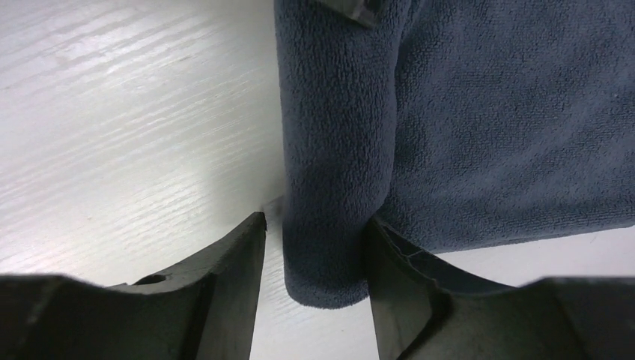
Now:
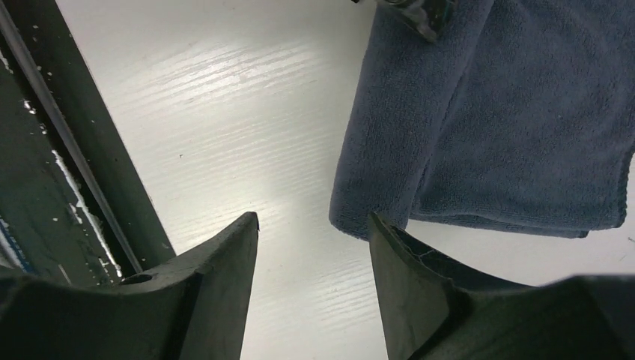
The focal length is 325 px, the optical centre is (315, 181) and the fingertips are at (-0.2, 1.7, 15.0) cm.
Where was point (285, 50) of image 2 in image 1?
[128, 8]
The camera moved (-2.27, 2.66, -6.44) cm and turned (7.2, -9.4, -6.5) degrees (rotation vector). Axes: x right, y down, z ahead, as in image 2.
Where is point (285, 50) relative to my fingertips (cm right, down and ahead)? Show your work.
In image 1: (128, 8)
Lens distortion: small
Corrected for the turn = (128, 8) rotated by (-7.2, 9.4, 6.5) degrees = (217, 53)
Shift in x = 217 - 285 = -68 px
Pixels from centre = 217 - 315 = -98 px
Depth = (focal length * move right - pixels from centre * move ahead) / shift = (325 * (-2.27) - (-98) * (-6.44)) / (-68) = (-737.75 - 631.12) / (-68) = -1368.87 / (-68) = 20.1 cm
Right of the camera = (x - centre x) * depth / focal length = (285 - 315) * 20.1 / 325 = -1.9 cm
Down from the camera = (y - centre y) * depth / focal length = (50 - 181) * 20.1 / 325 = -8.1 cm
Offset = (right, down, depth) - fingertips = (-1.9, -8.1, 20.1) - (-0.2, 1.7, 15.0) = (-1.7, -9.8, 5.1) cm
Between the fingers? no
